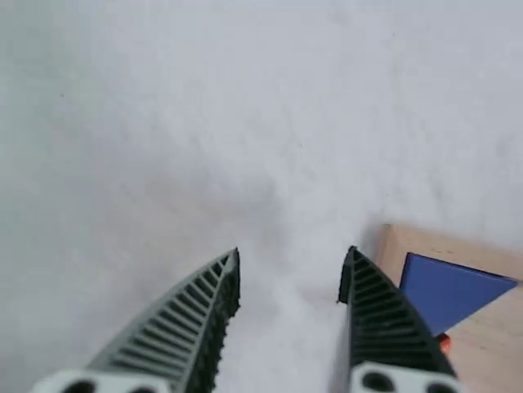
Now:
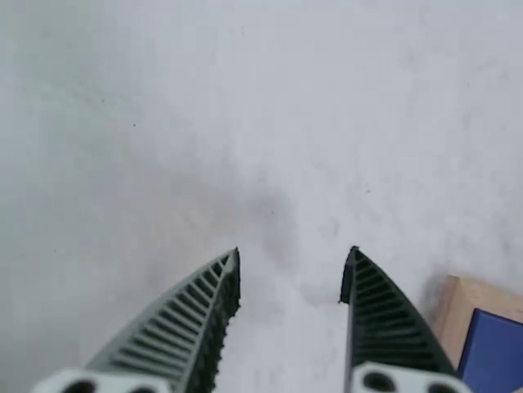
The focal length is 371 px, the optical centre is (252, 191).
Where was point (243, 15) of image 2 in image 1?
out of view
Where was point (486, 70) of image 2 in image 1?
[410, 21]
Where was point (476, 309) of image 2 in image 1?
[408, 253]
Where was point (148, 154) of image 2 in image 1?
[79, 123]
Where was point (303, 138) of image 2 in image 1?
[235, 99]
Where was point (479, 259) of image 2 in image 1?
[411, 206]
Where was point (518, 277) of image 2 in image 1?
[451, 221]
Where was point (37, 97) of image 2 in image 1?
out of view
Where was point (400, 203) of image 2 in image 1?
[333, 157]
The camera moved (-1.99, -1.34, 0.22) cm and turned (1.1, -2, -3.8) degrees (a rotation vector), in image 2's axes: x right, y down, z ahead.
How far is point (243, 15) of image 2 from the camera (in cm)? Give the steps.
Match in image 1: out of view, so can't triangulate
Depth ≈ 15.2 cm
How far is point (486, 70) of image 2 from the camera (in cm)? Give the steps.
Match in image 1: (410, 21)
Lens distortion: small
Corrected for the turn = (410, 21) rotated by (-1.1, 2, 3.8) degrees = (435, 38)
Shift in x = 435 − 486 = -51 px
Pixels from centre = 435 − 252 = 183 px
Depth = (focal length × move right − pixels from centre × move ahead) / shift = (371 × (-1.99) − 183 × 0.22) / (-51) = (-738.29 − 40.26) / (-51) = -778.55 / (-51) = 15.3 cm
